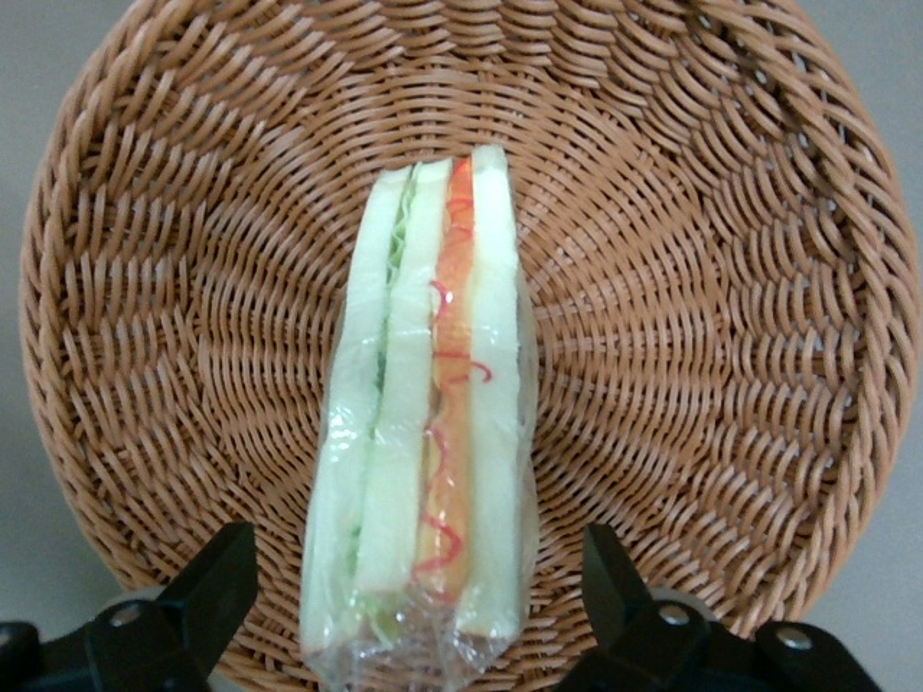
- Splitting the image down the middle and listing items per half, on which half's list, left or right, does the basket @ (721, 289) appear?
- right
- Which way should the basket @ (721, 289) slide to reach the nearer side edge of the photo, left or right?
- right
